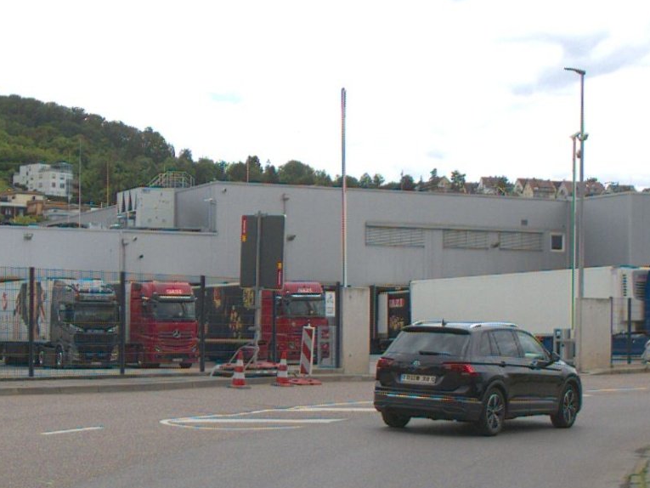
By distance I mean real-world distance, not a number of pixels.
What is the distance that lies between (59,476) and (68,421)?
6.39 metres

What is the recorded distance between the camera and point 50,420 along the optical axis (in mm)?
19265

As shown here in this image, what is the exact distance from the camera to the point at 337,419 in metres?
22.2

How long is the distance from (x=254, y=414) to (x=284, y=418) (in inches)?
35.8

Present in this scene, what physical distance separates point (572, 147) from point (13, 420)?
29403 mm

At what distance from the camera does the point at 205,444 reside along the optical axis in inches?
669

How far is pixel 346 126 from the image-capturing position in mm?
35694

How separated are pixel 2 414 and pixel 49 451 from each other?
470 centimetres

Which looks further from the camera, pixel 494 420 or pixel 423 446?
pixel 494 420

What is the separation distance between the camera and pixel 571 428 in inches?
886

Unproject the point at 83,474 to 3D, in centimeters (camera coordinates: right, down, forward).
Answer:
(-237, 217, 1330)

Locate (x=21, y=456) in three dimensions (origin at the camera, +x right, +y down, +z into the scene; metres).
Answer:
(-3.30, 2.20, 14.66)

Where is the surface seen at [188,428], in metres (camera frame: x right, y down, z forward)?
(-1.93, 2.47, 19.21)

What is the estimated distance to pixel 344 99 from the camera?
117 feet

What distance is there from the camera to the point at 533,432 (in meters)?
21.4

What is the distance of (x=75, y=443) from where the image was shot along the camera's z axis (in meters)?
16.4

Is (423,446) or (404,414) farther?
(404,414)

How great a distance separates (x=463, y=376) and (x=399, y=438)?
138cm

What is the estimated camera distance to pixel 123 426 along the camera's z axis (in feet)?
62.9

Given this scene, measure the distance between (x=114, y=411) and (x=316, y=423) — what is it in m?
3.17
